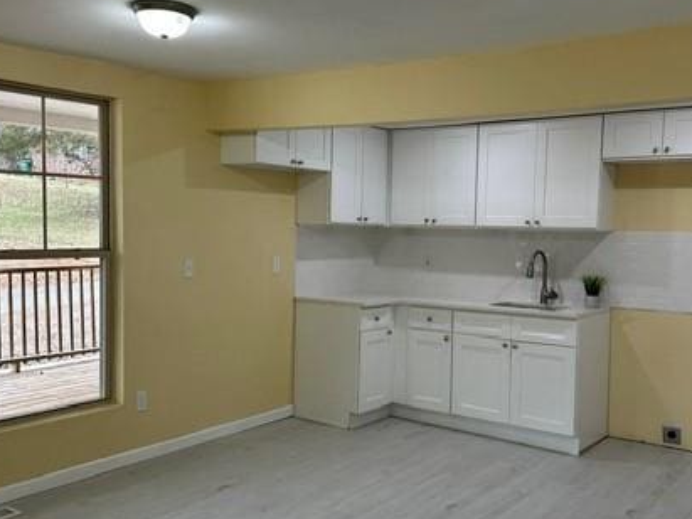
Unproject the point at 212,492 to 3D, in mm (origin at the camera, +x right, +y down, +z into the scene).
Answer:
(-708, 1247, 3821)

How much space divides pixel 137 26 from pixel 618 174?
10.4 feet

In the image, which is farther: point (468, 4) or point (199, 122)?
point (199, 122)

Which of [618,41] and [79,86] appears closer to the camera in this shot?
[618,41]

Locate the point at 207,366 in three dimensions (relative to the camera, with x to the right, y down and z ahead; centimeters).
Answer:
(-90, 70, 472)

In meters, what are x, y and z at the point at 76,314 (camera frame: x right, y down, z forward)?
(-2.26, 0.46, 6.09)

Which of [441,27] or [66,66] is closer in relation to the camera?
[441,27]

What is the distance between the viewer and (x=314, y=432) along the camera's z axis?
4.93 metres

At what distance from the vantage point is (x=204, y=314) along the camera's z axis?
4679 millimetres

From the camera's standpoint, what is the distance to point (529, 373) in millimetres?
4554

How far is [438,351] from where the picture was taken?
5027 millimetres

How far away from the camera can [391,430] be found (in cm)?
499

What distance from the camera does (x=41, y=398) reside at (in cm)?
517

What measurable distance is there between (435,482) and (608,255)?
199 cm

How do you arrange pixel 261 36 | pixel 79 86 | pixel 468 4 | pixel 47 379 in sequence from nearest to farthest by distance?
pixel 468 4, pixel 261 36, pixel 79 86, pixel 47 379

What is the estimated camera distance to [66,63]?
3898 millimetres

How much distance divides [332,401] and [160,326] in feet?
4.51

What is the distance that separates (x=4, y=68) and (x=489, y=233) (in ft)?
11.0

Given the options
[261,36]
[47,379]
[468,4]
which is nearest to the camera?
[468,4]

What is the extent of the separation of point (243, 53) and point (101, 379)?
6.80 feet

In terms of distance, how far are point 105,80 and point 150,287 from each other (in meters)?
1.22

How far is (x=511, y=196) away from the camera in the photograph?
15.9 ft

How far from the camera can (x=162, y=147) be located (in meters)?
4.38
